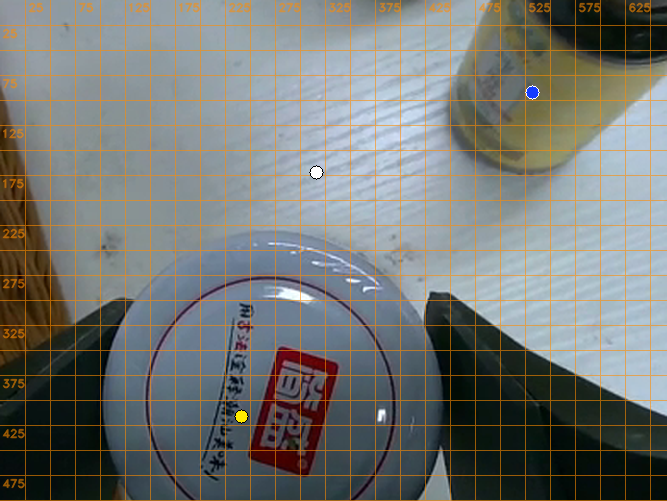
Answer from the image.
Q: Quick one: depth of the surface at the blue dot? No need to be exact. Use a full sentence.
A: Seen from the camera, the surface at the blue dot lies at a depth of 6 inches.
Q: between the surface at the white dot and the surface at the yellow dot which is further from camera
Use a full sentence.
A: Of the surface at the white dot and the surface at the yellow dot, the one farther from the camera is the surface at the white dot.
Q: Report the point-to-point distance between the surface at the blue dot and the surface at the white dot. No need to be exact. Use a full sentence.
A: The direct distance between the surface at the blue dot and the surface at the white dot works out to 4 inches.
